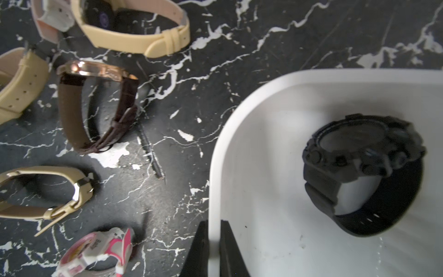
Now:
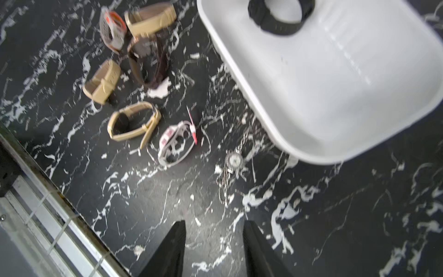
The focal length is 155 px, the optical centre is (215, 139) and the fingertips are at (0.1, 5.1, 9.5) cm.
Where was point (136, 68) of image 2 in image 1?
[70, 105]
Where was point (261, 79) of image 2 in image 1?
[253, 241]
